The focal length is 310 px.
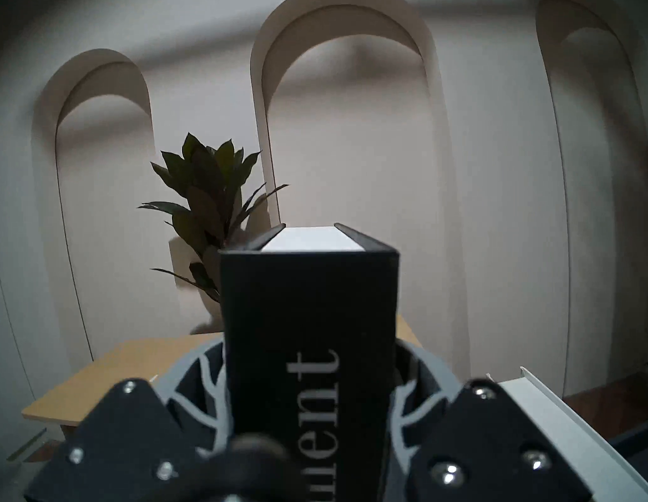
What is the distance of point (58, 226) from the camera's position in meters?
1.553

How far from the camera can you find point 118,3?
124.4 centimetres

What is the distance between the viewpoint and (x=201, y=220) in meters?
1.122

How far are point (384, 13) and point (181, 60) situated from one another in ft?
3.297

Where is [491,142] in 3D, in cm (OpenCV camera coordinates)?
(72.5, -46.7, 125.4)

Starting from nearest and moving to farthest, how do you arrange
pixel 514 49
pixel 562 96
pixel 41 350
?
1. pixel 514 49
2. pixel 562 96
3. pixel 41 350

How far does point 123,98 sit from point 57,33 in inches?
22.89

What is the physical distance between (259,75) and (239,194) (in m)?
0.614

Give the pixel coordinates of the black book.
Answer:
(309, 327)

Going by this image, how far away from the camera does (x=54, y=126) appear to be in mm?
1505

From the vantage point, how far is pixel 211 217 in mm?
1121

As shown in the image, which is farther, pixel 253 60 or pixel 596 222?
pixel 596 222

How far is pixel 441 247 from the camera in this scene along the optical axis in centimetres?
150.3

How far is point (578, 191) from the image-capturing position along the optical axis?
1.427 meters

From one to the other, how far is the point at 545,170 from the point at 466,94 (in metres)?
0.483

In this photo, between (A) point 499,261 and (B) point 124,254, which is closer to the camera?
(A) point 499,261

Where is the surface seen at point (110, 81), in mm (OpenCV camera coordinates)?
(-1182, -943, 1475)

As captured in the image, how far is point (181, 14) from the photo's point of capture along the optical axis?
1.244 meters
